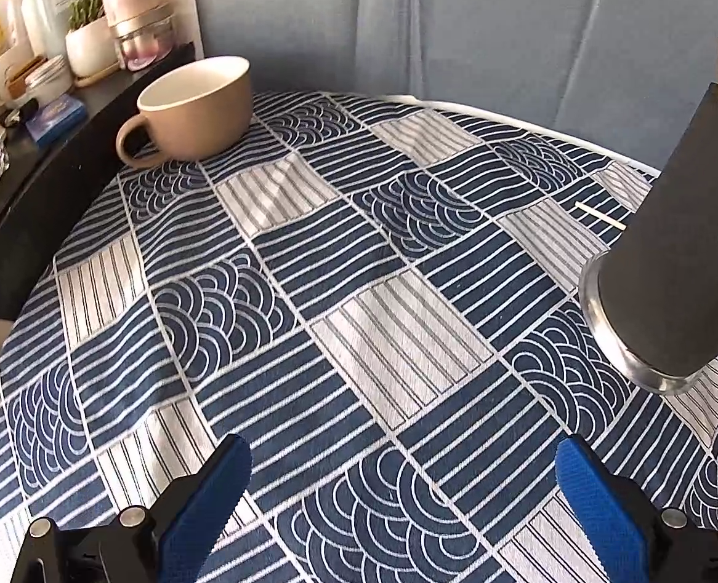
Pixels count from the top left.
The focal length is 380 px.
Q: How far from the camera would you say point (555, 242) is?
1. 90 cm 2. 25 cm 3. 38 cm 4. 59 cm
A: 2
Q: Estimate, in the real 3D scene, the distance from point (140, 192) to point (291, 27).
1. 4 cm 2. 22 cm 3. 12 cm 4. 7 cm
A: 2
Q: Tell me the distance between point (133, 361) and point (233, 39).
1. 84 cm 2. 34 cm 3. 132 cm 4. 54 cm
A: 2
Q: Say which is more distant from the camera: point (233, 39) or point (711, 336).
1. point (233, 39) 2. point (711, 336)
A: 1
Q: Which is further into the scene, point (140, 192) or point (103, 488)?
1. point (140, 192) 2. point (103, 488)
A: 1
